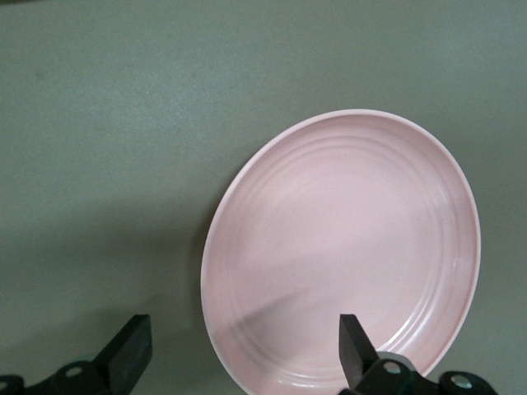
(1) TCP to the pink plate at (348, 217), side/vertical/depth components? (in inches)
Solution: right: 2.6 in, up: 1.8 in, forward: 2.3 in
